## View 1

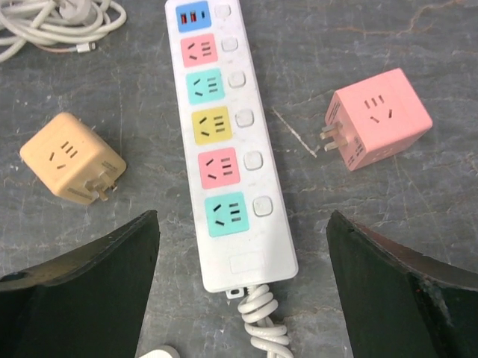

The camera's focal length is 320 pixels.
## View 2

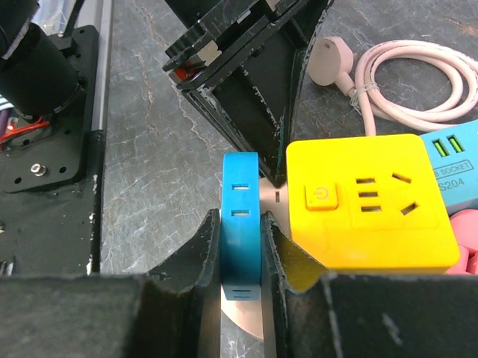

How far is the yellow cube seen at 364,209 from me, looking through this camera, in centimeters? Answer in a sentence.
Seen from the camera, the yellow cube seen at 364,209 lies at a depth of 12.5 centimetres.
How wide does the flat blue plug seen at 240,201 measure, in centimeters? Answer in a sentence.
The flat blue plug seen at 240,201 measures 1.5 centimetres across.
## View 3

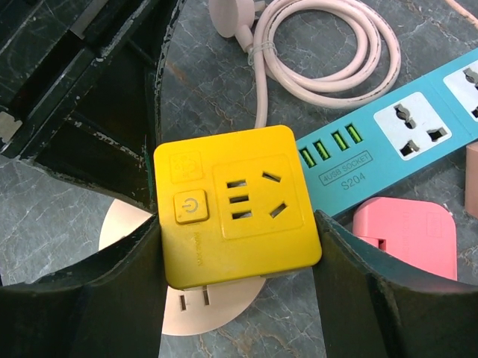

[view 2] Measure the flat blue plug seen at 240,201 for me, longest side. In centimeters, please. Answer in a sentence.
The estimate for the length of the flat blue plug seen at 240,201 is 6.2 centimetres.
